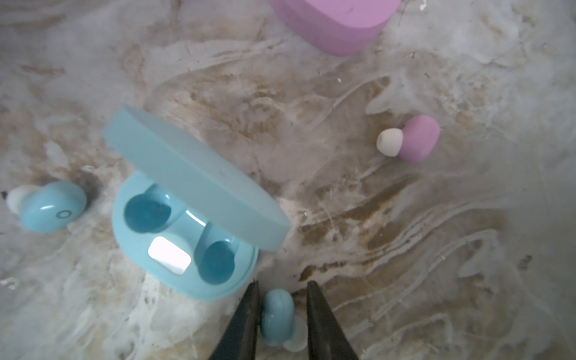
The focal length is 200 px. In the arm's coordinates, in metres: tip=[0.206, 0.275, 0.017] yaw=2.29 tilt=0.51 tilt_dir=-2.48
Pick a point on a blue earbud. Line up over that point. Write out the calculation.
Blue earbud: at (277, 314)
Going straight down, the gripper lands at: (280, 293)
Gap right in the picture: about -0.001 m
Gap up in the picture: about -0.004 m
Picture right, in the arm's axes = (cos(yaw), sin(yaw)) = (cos(2.29), sin(2.29)) = (-0.659, 0.752)
Picture up, in the arm's axes = (-sin(yaw), cos(yaw)) = (-0.752, -0.659)
Move = gap right * picture right + gap up * picture up = -0.001 * (-0.659, 0.752) + (-0.004) * (-0.752, -0.659) = (0.004, 0.002) m
Goal = tip + move = (0.206, 0.275) + (0.004, 0.002) = (0.210, 0.277) m
Distance to move = sqrt(0.004^2 + 0.002^2) = 0.004 m
Lined up before the move (within 0.02 m)? 0.004 < 0.02, so yes
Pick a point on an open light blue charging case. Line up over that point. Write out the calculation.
Open light blue charging case: at (174, 249)
Going straight down, the gripper lands at: (280, 293)
Gap right in the picture: about -0.041 m
Gap up in the picture: about 0.025 m
Picture right, in the arm's axes = (cos(yaw), sin(yaw)) = (cos(2.29), sin(2.29)) = (-0.659, 0.752)
Picture up, in the arm's axes = (-sin(yaw), cos(yaw)) = (-0.752, -0.659)
Move = gap right * picture right + gap up * picture up = -0.041 * (-0.659, 0.752) + 0.025 * (-0.752, -0.659) = (0.008, -0.047) m
Goal = tip + move = (0.206, 0.275) + (0.008, -0.047) = (0.214, 0.228) m
Distance to move = sqrt(0.008^2 + (-0.047)^2) = 0.048 m
Lined up before the move (within 0.02 m)? 0.048 >= 0.02, so no
